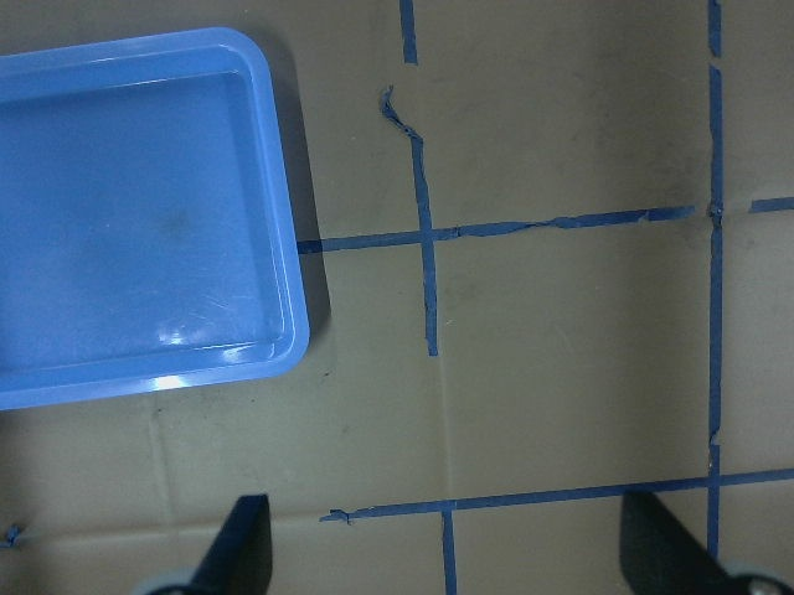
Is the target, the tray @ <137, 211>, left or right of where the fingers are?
left
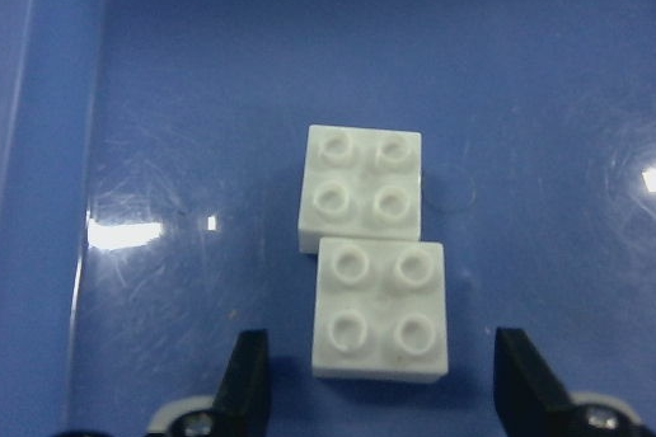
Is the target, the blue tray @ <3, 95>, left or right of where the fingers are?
left
